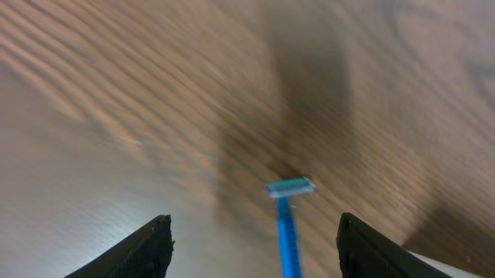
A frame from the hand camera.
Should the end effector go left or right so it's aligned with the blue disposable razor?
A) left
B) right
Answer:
B)
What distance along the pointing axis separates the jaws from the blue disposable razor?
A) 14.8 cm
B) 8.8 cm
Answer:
B)
